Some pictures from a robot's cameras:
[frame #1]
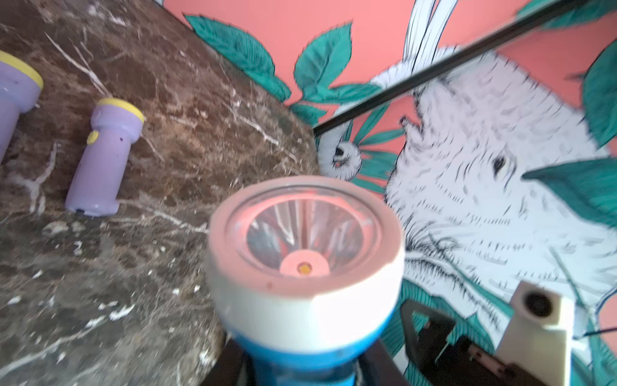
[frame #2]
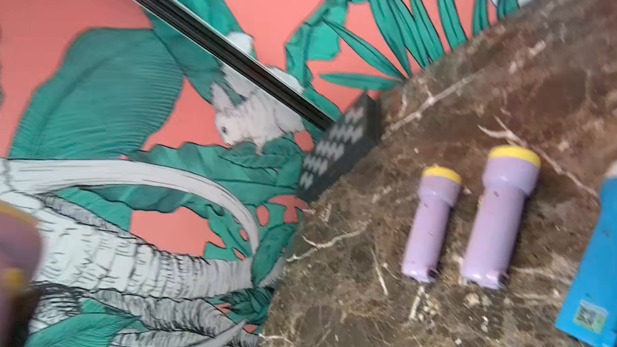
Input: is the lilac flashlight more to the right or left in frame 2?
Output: right
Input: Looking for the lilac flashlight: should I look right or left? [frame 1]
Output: left
